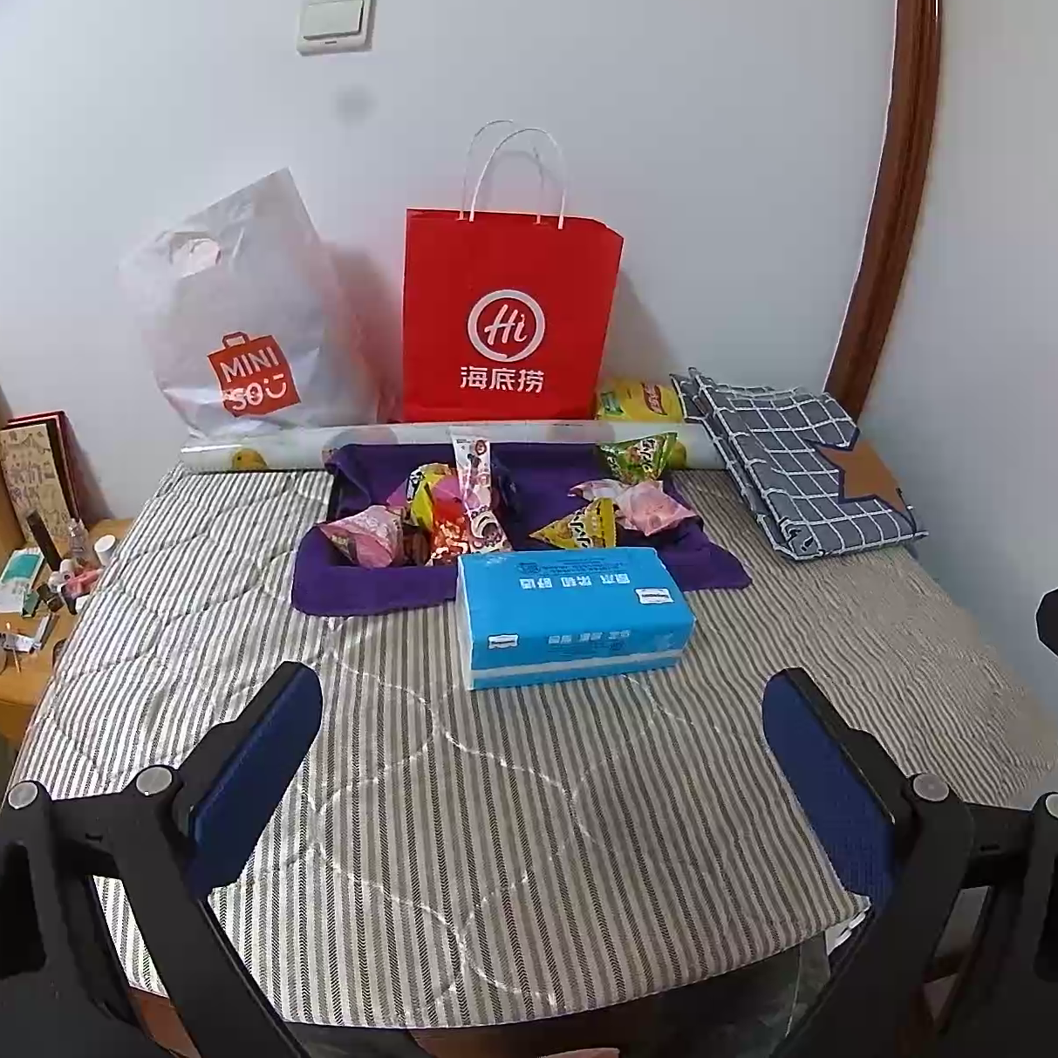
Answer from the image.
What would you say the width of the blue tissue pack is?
9.2 cm
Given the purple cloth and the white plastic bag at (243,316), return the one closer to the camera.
The white plastic bag
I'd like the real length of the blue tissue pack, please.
15.8 cm
